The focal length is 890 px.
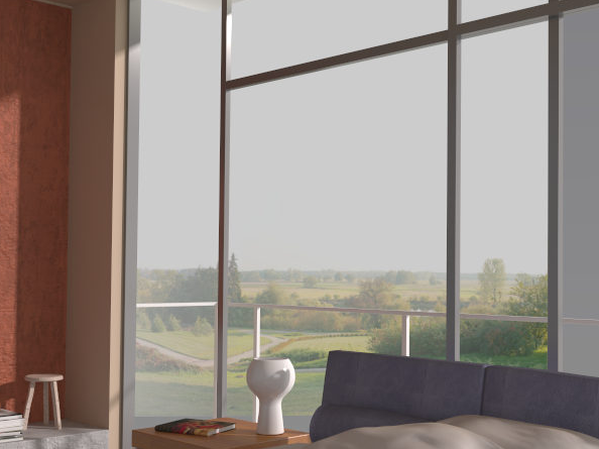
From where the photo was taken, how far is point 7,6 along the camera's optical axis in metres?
6.08

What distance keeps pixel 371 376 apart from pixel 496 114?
67.6 feet

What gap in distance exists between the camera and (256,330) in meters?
6.13

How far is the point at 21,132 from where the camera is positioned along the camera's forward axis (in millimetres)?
6113

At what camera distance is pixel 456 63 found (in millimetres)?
4020

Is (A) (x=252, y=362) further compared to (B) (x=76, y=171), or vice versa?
(B) (x=76, y=171)

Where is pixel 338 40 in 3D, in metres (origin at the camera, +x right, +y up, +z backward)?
(1.01, 4.75, -23.28)

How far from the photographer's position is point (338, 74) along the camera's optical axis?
76.2 ft

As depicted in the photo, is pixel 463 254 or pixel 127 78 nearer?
pixel 127 78

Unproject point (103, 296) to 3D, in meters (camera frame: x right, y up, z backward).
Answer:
(-1.29, -0.47, -5.94)

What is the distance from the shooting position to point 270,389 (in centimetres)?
399

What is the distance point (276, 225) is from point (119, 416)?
17104mm

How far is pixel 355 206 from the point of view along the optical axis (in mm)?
23075

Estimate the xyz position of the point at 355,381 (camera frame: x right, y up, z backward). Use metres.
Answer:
(0.24, -0.67, -3.79)

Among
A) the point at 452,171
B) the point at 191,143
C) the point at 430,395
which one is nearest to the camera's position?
the point at 430,395

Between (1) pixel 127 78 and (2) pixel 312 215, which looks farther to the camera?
(2) pixel 312 215

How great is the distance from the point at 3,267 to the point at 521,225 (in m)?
19.0

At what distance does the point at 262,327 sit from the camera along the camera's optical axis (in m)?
22.8

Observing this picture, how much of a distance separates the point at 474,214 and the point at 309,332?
530cm

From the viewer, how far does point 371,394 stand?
3.71m

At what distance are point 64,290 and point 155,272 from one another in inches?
651

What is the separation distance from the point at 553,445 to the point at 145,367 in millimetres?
20491

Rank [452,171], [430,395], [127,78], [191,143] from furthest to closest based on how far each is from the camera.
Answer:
[191,143] → [127,78] → [452,171] → [430,395]
